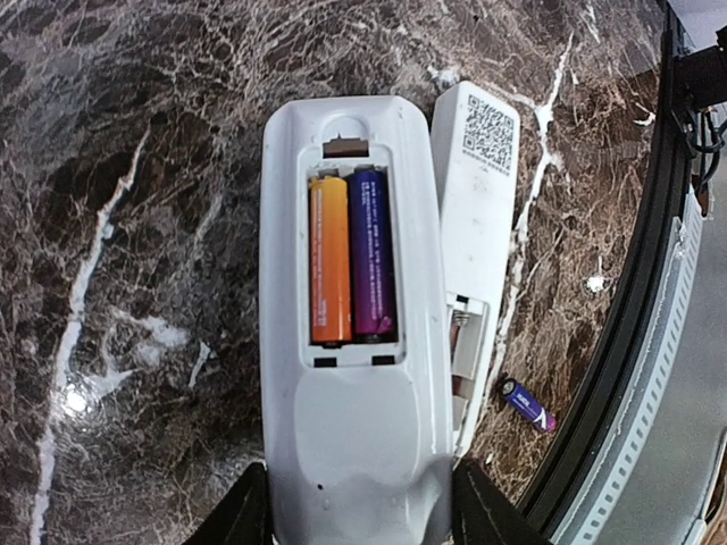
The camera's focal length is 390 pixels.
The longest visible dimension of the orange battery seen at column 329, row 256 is 4.3 cm.
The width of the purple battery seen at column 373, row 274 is 1.0 cm.
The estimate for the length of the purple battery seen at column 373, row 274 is 4.4 cm.
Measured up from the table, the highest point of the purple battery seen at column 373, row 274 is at 4.7 cm.
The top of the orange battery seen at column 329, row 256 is 4.4 cm above the table.
